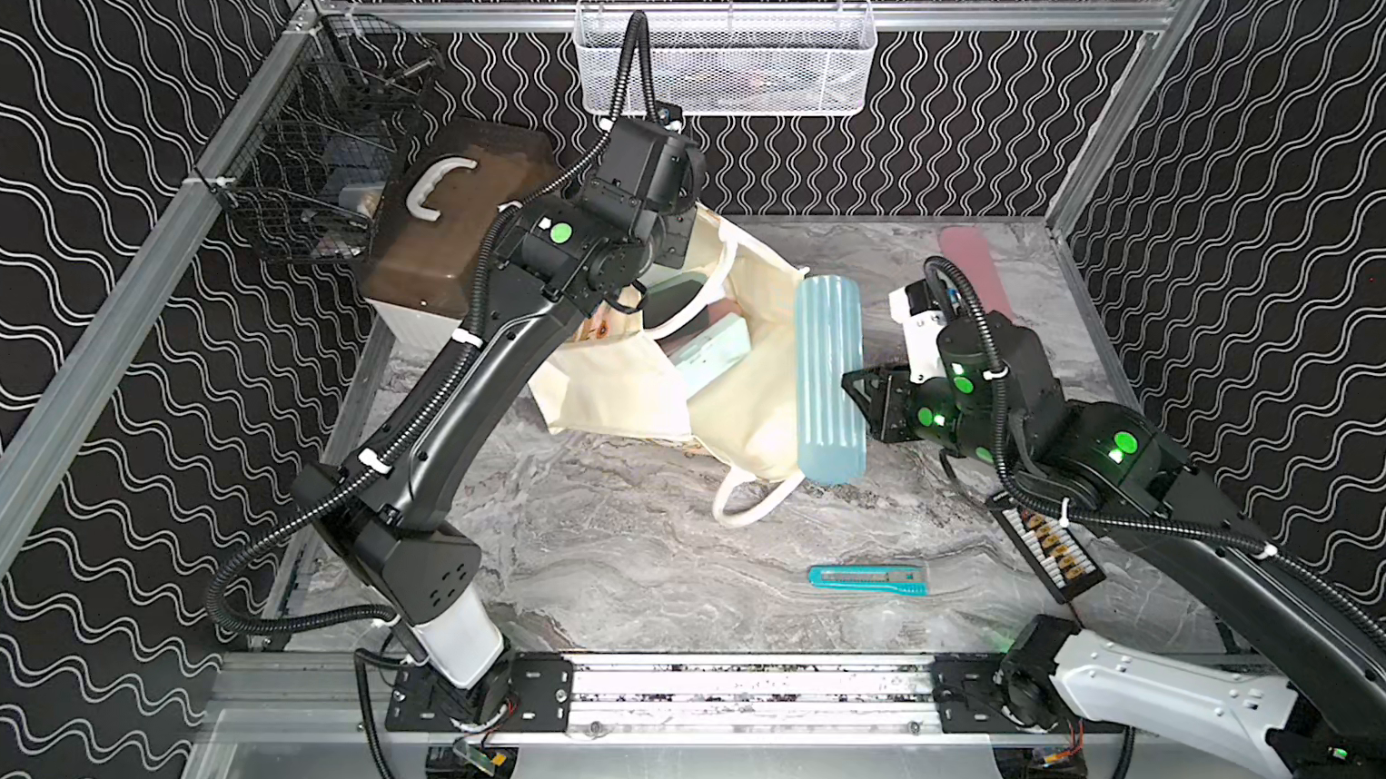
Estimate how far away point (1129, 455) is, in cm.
46.0
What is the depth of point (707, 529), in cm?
88.3
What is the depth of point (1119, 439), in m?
0.463
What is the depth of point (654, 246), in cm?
54.2
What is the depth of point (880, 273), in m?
1.165
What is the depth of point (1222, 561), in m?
0.428
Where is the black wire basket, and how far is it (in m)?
(351, 86), 1.004 m
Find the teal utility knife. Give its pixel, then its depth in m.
(898, 578), 0.834 m
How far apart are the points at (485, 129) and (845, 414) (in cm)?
78.4
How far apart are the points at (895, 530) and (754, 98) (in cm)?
60.3
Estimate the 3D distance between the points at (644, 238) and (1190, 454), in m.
0.858
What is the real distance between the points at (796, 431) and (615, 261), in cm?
34.3
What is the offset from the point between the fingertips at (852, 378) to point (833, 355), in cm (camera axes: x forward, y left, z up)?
1.1, 1.8, 2.2
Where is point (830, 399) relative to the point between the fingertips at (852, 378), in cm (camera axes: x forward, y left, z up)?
0.8, 2.1, -2.4
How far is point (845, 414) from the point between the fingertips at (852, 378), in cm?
3.8
